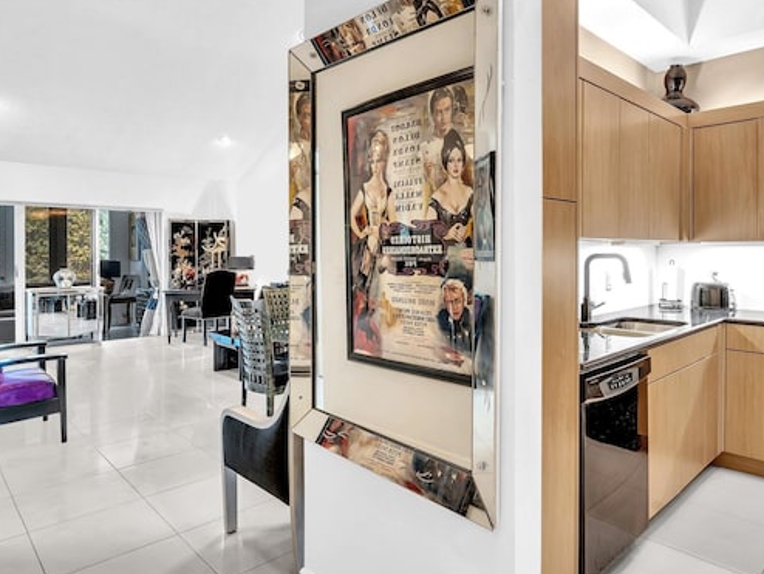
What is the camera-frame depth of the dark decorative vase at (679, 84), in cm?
384.2
